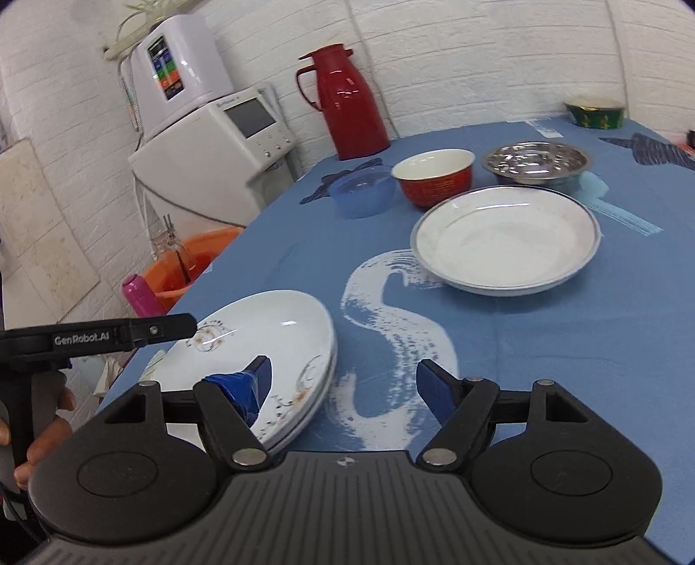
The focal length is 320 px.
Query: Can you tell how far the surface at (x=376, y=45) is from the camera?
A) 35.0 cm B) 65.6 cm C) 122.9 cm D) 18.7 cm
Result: B
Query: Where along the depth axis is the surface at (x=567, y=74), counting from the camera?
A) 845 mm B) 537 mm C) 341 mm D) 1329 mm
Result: B
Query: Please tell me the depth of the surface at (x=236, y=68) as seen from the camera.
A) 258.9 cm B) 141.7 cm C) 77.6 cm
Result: C
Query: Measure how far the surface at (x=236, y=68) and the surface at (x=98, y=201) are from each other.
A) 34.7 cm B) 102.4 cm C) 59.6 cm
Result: C
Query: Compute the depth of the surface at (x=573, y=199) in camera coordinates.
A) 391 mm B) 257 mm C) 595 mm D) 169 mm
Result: B
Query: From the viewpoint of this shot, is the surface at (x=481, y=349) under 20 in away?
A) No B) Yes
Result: B
